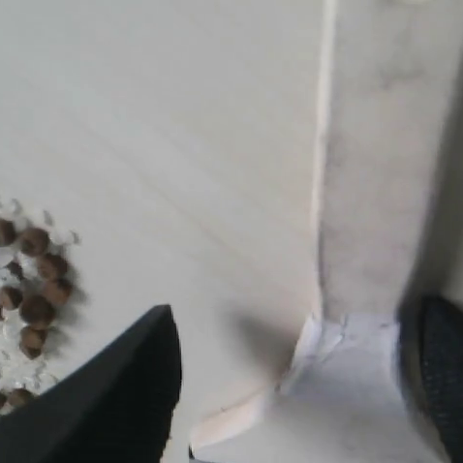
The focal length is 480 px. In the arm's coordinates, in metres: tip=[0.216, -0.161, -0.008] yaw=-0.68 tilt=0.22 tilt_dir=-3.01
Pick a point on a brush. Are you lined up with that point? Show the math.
Brush: pixel (385, 192)
Going straight down, the gripper lands at: (305, 320)
Offset right in the picture ≈ 0.016 m
Offset up in the picture ≈ 0.040 m
Picture right, in the arm's axes = (cos(yaw), sin(yaw)) = (cos(-0.68), sin(-0.68)) = (0.778, -0.629)
Picture up, in the arm's axes = (-sin(yaw), cos(yaw)) = (0.629, 0.778)
Move = offset right × picture right + offset up × picture up = 0.016 × (0.778, -0.629) + 0.040 × (0.629, 0.778) = (0.038, 0.021) m
Goal = tip + move = (0.216, -0.161) + (0.038, 0.021) = (0.254, -0.140) m
Length of the move = √(0.038² + 0.021²) = 0.043 m
Lined up (within 0.02 m)? 0.043 ≥ 0.02, so no
